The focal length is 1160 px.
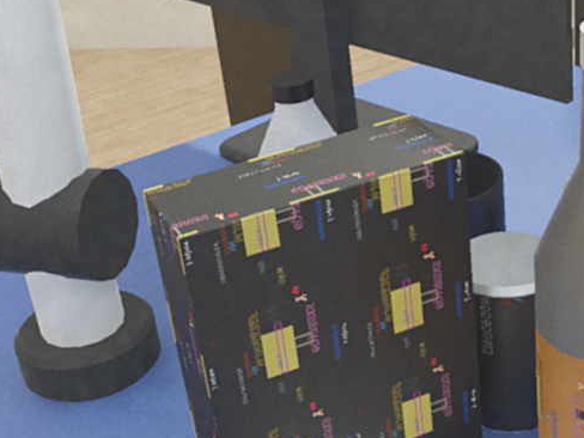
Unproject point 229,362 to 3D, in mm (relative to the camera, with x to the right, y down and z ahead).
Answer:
(-31, 72, 583)

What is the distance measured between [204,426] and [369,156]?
17.3 centimetres

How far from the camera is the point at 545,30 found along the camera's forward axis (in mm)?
865

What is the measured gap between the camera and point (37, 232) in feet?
2.51

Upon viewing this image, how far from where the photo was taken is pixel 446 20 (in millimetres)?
942

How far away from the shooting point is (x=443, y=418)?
65.5cm

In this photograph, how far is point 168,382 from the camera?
82.5 cm

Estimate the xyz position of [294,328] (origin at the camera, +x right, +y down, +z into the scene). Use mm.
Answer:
(2, 56, 590)

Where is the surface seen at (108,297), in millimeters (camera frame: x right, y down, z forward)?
(-128, 55, 816)

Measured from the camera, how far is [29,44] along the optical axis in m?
0.72

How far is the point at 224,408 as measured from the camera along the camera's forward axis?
59.3 centimetres

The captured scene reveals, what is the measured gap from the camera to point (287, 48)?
6.260 feet

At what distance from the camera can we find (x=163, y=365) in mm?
844
